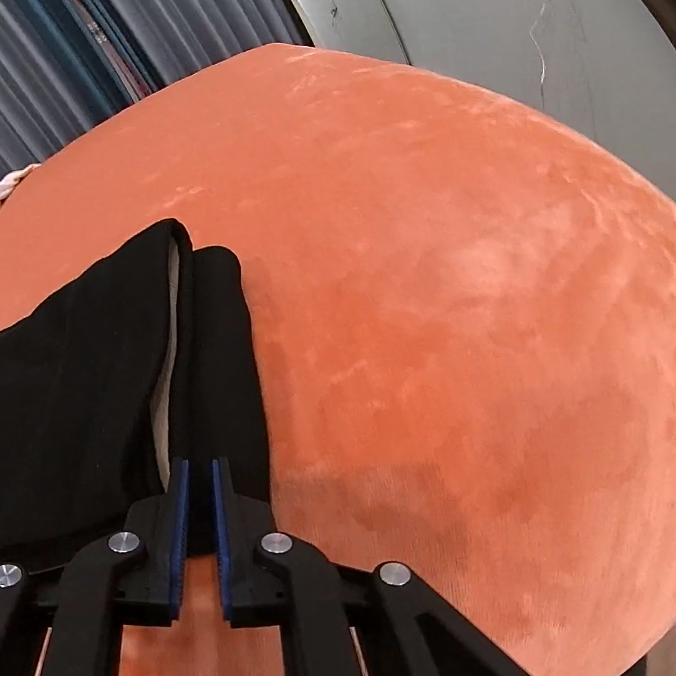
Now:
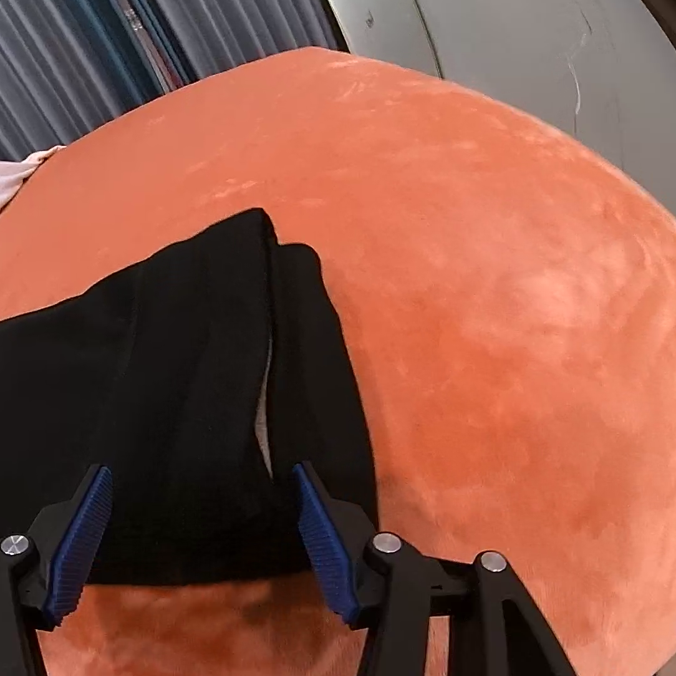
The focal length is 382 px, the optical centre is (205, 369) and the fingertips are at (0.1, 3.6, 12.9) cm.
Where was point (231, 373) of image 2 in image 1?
[129, 383]
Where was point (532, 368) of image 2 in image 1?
[452, 344]
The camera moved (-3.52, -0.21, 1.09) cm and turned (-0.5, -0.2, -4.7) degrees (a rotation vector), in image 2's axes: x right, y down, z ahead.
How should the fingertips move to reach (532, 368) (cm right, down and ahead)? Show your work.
Same point in image 1: (452, 344)
Lens distortion: too large to triangulate
Depth ≈ 11.3 cm
Right of the camera ≈ 13.4 cm
Down from the camera ≈ 0.0 cm
From the fingertips = (right, down, depth) - fingertips = (13.4, 0.0, 11.3) - (0.1, 3.6, 12.9) = (13.3, -3.6, -1.6) cm
Between the fingers? no
